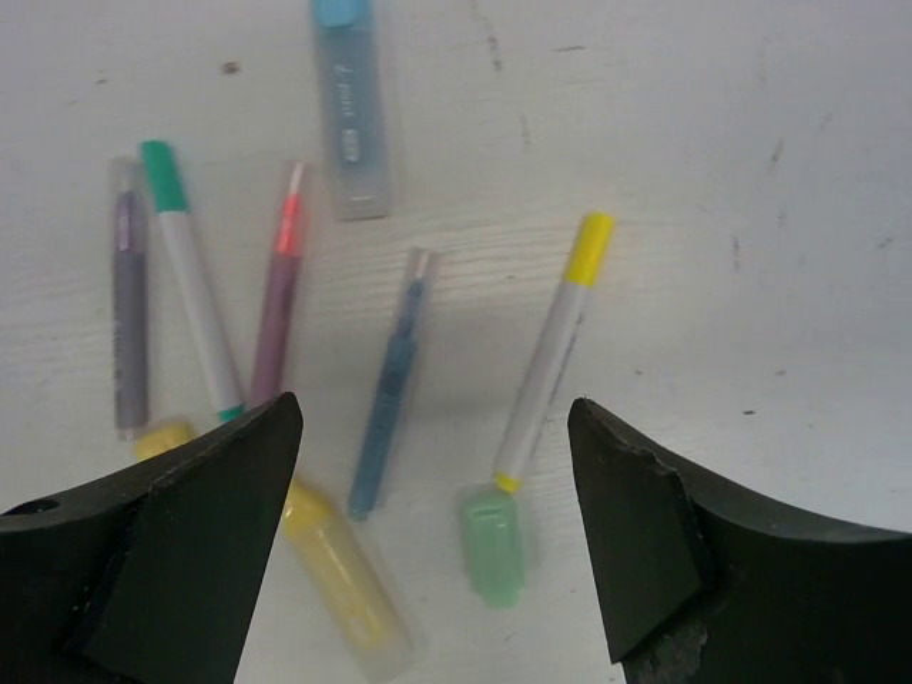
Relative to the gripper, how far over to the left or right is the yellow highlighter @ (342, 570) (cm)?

Best guess: 4.4 centimeters left.

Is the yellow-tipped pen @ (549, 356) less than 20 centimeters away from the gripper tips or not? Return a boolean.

True

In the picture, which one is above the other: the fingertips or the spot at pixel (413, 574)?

In the picture, the fingertips are above the spot at pixel (413, 574).

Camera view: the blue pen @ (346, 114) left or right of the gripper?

Confirmed: left.

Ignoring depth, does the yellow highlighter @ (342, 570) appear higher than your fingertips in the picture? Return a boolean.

False.

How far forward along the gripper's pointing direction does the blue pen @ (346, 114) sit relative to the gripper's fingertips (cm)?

About 13.7 centimeters.

